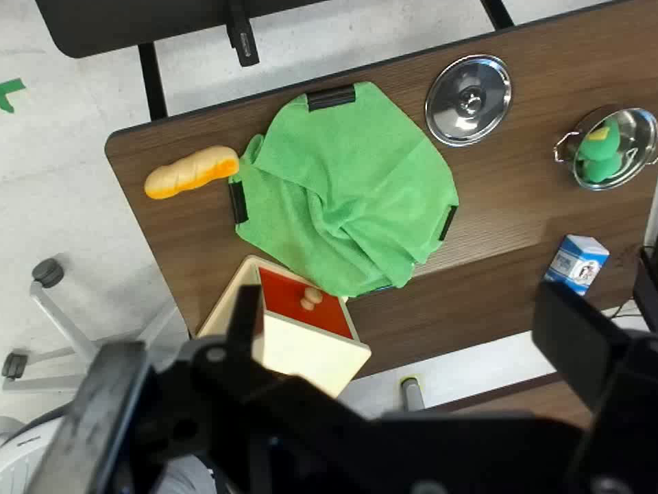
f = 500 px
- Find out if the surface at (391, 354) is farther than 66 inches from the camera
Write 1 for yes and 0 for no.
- 0
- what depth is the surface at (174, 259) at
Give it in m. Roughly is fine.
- The camera is 0.58 meters from the surface at (174, 259).
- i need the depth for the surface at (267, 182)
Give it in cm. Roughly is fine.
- Roughly 53 centimeters from the viewpoint.
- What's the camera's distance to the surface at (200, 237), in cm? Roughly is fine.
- About 57 centimeters.
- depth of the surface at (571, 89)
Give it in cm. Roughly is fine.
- Maybe 55 centimeters.
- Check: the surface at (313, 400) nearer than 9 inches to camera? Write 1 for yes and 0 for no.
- 1
